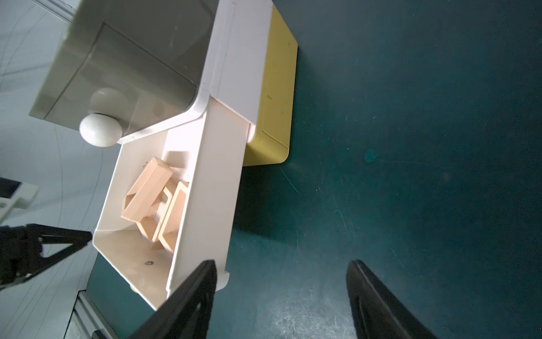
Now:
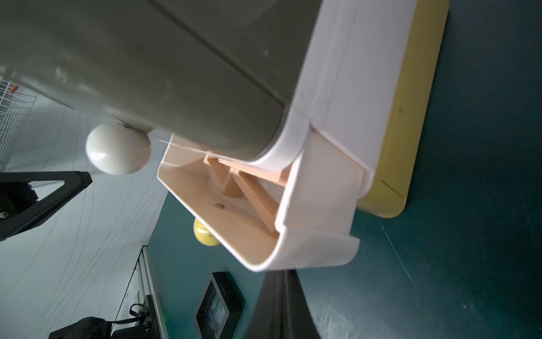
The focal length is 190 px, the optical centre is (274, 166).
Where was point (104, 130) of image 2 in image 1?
[92, 116]
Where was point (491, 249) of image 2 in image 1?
[324, 161]
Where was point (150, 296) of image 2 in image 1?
[98, 331]
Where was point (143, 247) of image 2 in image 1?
[80, 292]
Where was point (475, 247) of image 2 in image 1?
[319, 162]
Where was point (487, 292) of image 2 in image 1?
[324, 181]
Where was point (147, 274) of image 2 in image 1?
[90, 314]
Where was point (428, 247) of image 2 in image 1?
[302, 171]
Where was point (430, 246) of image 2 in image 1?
[302, 170]
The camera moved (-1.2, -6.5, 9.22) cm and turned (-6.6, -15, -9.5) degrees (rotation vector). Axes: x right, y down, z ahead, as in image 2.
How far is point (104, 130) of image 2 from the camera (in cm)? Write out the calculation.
In image 1: (92, 116)
Lens distortion: small
Without the rotation = (92, 116) rotated by (6.6, 15, 9.5) degrees = (175, 81)
Disparity in x = 175 - 104 = 71 px
Pixels from centre = 175 - 274 = -99 px
Depth = (focal length * move right - pixels from centre * move ahead) / disparity = (190 * (-1.2) - (-99) * 9.22) / 71 = (-228 - (-912.78)) / 71 = 684.78 / 71 = 9.6 cm
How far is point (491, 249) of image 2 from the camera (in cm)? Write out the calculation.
In image 1: (324, 161)
Lens distortion: small
Without the rotation = (324, 161) rotated by (6.6, 15, 9.5) degrees = (385, 151)
Disparity in x = 385 - 491 = -106 px
Pixels from centre = 385 - 274 = 111 px
Depth = (focal length * move right - pixels from centre * move ahead) / disparity = (190 * (-1.2) - 111 * 9.22) / (-106) = (-228 - 1023.42) / (-106) = -1251.42 / (-106) = 11.8 cm
